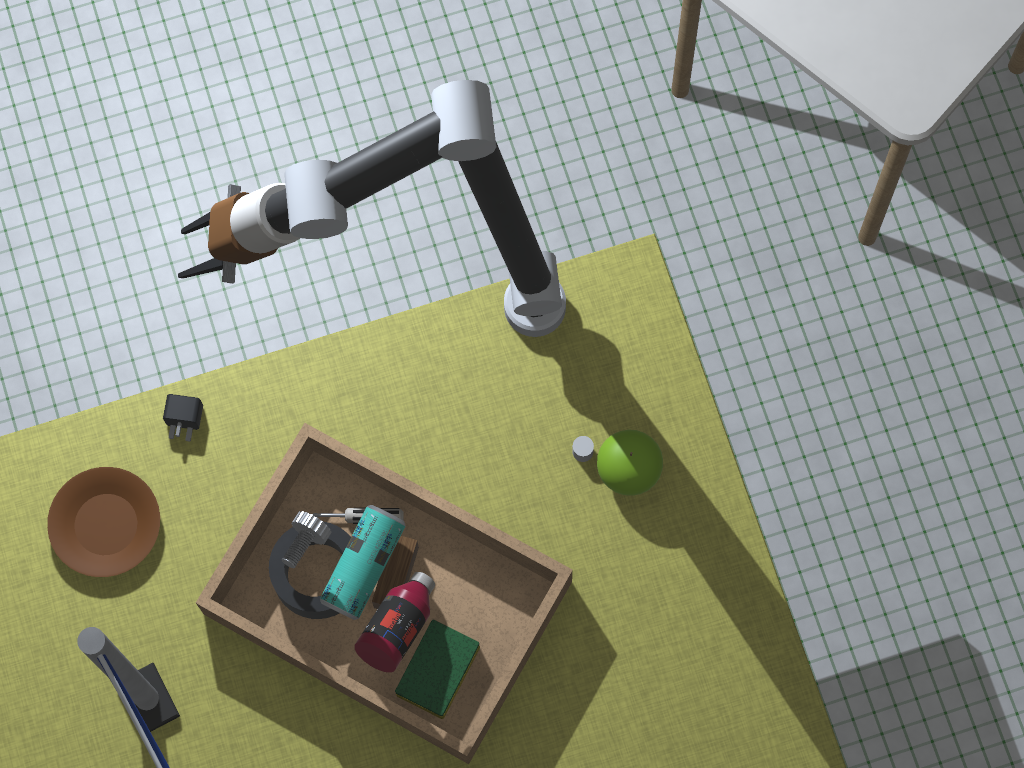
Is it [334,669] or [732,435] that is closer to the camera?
[334,669]

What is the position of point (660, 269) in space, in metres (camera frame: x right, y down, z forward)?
(0.192, -0.148, 3.260)

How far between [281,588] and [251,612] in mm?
67

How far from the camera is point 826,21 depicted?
139.57 inches

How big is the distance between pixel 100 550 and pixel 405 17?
4.084 ft

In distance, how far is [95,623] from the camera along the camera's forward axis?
3.140m

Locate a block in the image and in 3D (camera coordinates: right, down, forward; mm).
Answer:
(396, 569), at (-142, 228, 3109)

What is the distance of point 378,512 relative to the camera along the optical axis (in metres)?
3.054

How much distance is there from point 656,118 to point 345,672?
125.4 cm

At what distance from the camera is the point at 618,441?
312.5 cm

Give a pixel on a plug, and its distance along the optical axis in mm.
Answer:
(182, 414), 3175 mm

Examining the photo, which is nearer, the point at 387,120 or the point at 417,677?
the point at 417,677

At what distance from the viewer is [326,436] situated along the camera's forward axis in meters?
3.126

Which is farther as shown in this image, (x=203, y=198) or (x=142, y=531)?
(x=203, y=198)

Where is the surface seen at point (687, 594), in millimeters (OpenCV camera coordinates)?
(218, 262, 3142)

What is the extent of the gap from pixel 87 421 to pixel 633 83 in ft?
3.968

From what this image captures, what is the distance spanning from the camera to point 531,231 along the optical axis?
116.24 inches

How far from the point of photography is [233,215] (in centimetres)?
271.9

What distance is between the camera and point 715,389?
12.719ft
